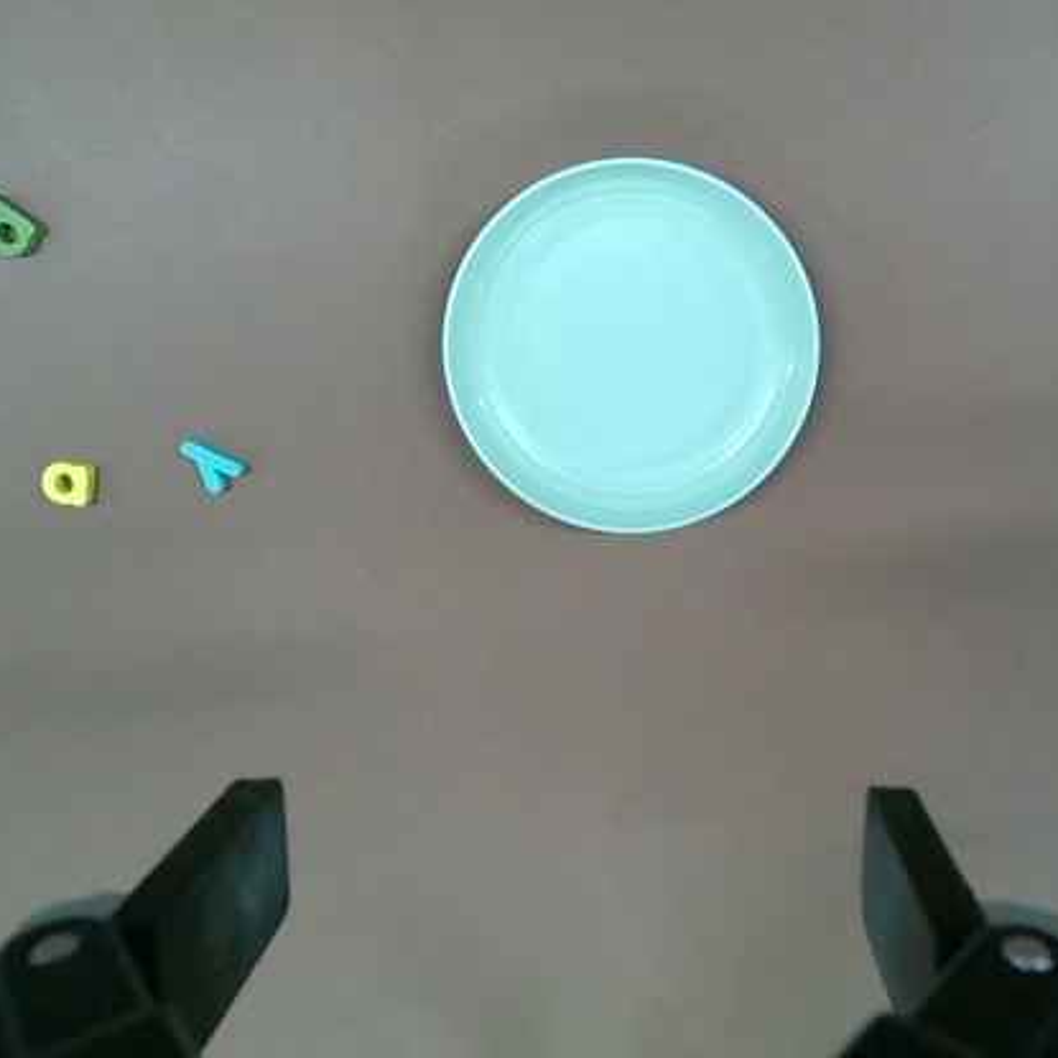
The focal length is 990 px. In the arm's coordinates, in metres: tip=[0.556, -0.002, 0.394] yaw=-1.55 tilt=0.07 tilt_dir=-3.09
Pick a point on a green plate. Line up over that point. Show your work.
Green plate: at (630, 345)
Where the gripper would land: (620, 430)
Gap right in the picture: about 0.007 m
Gap up in the picture: about 0.047 m
Picture right, in the arm's axes = (cos(yaw), sin(yaw)) = (cos(-1.55), sin(-1.55)) = (0.021, -1.000)
Picture up, in the arm's axes = (-sin(yaw), cos(yaw)) = (1.000, 0.021)
Move = gap right * picture right + gap up * picture up = 0.007 * (0.021, -1.000) + 0.047 * (1.000, 0.021) = (0.047, -0.006) m
New position = tip + move = (0.556, -0.002) + (0.047, -0.006) = (0.603, -0.008) m
Length of the move = sqrt(0.047^2 + (-0.006)^2) = 0.047 m
Lined up to begin with (within 0.02 m)? 0.047 >= 0.02, so no
